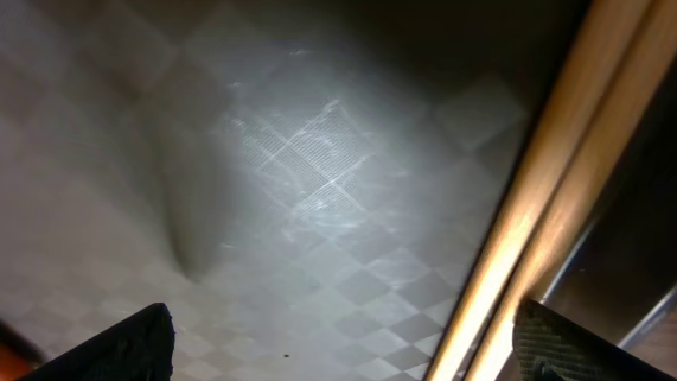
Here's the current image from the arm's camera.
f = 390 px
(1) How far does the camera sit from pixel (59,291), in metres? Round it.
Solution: Estimated at 0.11 m.
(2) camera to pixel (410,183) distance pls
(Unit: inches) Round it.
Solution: 3 in.
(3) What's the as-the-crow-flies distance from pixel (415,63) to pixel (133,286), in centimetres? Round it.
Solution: Straight line: 10 cm.
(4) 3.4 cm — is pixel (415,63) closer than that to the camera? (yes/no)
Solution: no
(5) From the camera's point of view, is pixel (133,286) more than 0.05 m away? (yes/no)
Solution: yes
